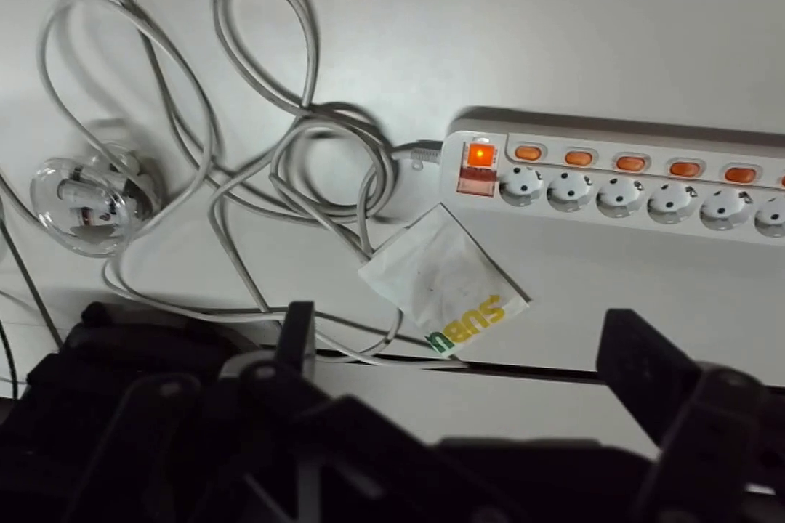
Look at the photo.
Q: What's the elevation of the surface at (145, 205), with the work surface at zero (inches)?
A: 1 in
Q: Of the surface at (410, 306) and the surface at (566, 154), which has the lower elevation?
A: the surface at (410, 306)
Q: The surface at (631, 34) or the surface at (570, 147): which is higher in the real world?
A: the surface at (570, 147)
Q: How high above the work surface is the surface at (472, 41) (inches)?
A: 0 in
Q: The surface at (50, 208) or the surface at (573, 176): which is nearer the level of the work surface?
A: the surface at (573, 176)
